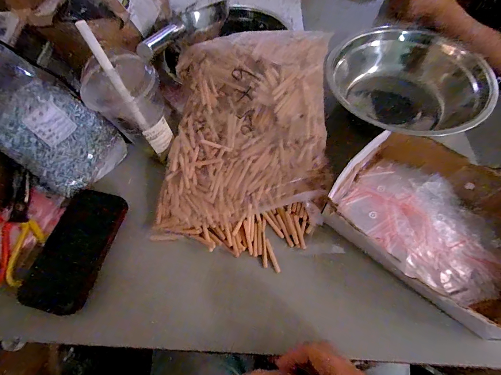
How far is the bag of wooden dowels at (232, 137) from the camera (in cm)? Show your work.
Endpoints: (277, 30), (277, 272)
Real size ≈ 35.7 cm
Apparent size = 272 - 30 = 242 px
Focal length ≈ 270 px
Distance from the camera = focal length · real size / apparent size = 270 · 35.7 / 242 = 39.8 cm
